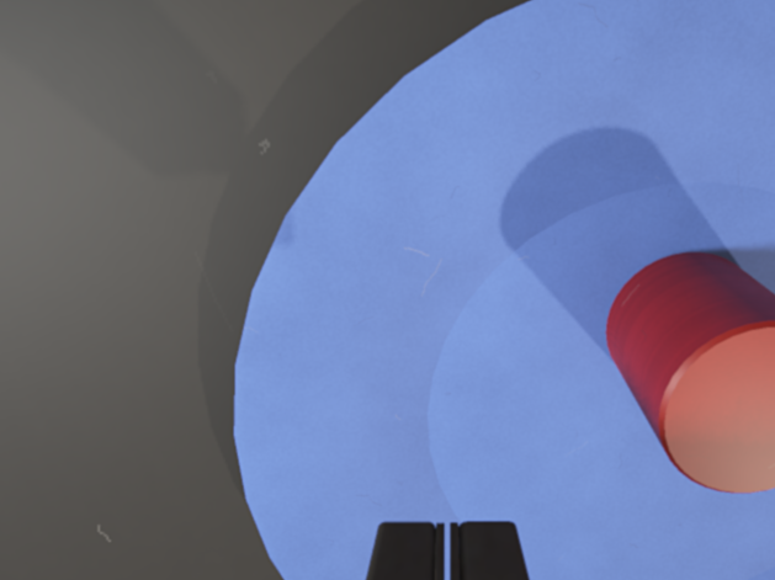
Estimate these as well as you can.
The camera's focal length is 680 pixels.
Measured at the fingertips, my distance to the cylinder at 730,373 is 6.6 centimeters.
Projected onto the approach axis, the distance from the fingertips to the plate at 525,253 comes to 7.1 centimeters.
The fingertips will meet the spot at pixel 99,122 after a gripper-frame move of 8.3 centimeters left, 6.6 centimeters up and 7.2 centimeters forward.
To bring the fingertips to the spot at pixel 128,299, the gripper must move 8.3 centimeters left, 2.1 centimeters up and 7.2 centimeters forward.
